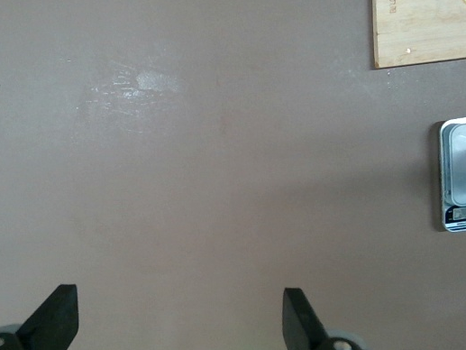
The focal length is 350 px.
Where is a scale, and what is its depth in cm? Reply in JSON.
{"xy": [463, 135], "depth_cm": 58.0}
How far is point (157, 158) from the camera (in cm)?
63.5
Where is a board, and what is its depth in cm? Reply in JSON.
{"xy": [425, 23], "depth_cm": 57.4}
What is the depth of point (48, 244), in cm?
66.7
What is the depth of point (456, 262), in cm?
65.9
